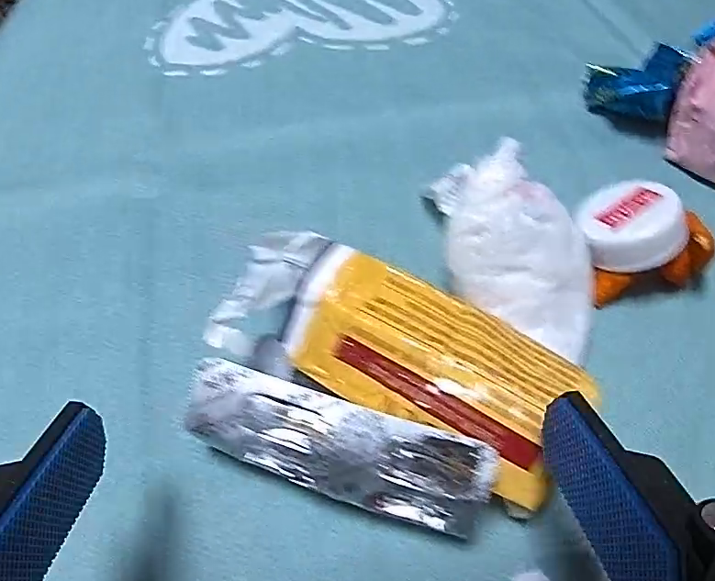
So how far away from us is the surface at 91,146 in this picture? 21.8 cm.
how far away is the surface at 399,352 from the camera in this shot 13.8 cm.
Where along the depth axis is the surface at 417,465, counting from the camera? 12.3 cm.
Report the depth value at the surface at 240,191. 20.3 cm.
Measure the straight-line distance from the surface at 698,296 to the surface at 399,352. 12.1 cm.
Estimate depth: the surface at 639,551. 7.3 cm.
